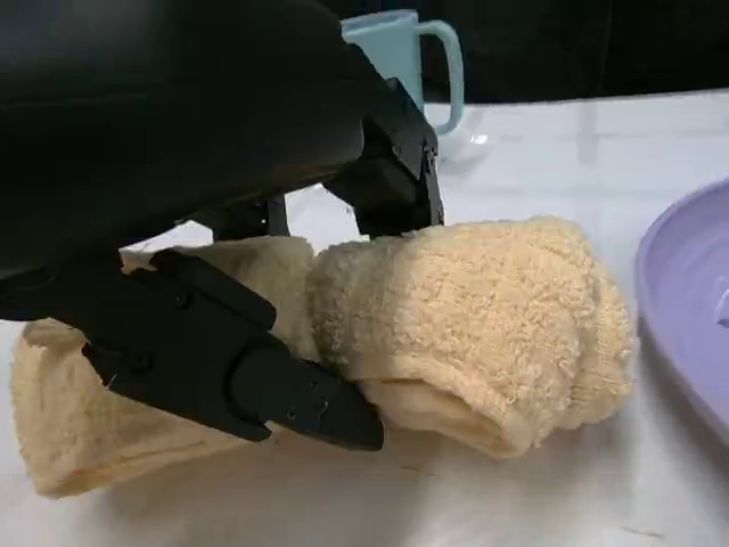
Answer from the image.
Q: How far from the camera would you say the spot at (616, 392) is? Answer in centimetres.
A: 11.1 cm.
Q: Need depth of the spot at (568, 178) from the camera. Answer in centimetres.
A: 27.8 cm, roughly.
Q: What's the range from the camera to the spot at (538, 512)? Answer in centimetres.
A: 12.0 cm, roughly.
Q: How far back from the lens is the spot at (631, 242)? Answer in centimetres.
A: Close to 21.2 cm.
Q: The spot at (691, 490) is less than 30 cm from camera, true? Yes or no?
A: Yes.
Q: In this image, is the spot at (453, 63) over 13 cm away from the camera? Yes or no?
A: Yes.
